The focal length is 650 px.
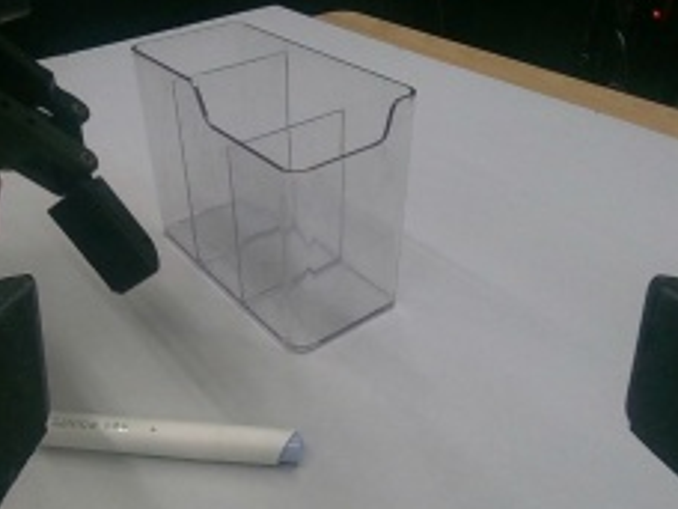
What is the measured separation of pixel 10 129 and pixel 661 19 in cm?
234.2

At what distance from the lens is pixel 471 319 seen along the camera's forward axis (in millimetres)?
297

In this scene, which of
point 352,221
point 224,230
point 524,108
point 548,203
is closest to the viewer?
point 352,221

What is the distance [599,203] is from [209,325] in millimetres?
235

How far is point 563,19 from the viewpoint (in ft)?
6.564

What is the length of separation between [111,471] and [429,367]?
0.131m

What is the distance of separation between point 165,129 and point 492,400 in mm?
181

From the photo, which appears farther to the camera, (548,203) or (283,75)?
(548,203)

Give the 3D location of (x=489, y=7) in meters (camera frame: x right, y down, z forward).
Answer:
(0.428, -0.713, 1.926)

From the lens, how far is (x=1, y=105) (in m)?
0.200

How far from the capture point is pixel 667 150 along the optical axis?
1.450 ft

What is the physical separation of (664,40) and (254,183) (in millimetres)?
2285

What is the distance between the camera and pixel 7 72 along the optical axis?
0.211 metres

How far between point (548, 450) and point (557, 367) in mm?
45

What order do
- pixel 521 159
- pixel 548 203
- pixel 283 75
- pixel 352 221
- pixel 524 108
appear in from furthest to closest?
pixel 524 108
pixel 521 159
pixel 548 203
pixel 283 75
pixel 352 221

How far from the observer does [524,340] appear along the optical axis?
0.287 metres

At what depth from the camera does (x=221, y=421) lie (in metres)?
0.241

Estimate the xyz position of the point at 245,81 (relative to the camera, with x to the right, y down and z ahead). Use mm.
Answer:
(-43, -78, 290)

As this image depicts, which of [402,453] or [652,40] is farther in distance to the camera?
[652,40]

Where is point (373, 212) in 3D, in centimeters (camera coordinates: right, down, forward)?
(1.3, -1.6, 25.8)

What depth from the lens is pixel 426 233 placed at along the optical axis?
0.355 metres

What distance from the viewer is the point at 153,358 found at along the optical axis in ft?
0.874

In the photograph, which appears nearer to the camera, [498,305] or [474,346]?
[474,346]
